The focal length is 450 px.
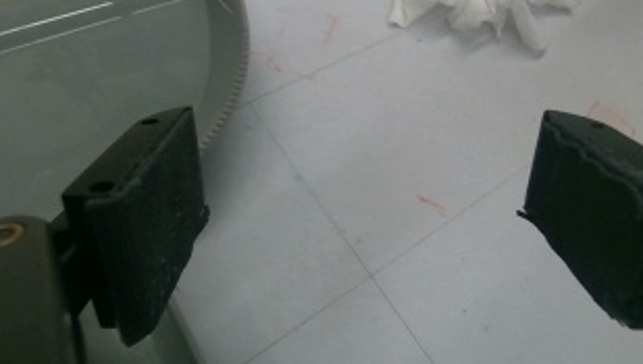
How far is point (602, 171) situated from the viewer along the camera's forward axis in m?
0.08

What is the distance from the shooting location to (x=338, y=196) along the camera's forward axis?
0.604ft

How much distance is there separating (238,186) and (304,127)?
39 millimetres

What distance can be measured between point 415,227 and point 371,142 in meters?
0.04

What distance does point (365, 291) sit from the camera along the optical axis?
16.8 centimetres

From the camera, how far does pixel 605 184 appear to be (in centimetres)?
7.9

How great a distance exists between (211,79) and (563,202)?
155 millimetres

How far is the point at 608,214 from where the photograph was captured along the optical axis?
7.9 cm

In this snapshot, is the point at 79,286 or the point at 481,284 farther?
the point at 481,284

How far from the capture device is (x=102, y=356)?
149mm

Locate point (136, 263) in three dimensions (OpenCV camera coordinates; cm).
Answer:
(-3.1, 1.4, 7.7)

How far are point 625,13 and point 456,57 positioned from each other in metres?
0.12

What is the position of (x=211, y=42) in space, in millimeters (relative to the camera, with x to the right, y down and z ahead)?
(-51, -65, 211)

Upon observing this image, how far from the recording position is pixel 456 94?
214 millimetres

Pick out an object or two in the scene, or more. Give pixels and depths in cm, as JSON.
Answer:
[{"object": "dustpan", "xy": [55, 86], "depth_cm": 19.2}]

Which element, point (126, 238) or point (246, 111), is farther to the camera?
point (246, 111)

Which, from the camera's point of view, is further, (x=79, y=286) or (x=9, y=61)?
(x=9, y=61)

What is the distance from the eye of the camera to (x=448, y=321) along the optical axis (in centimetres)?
16.7
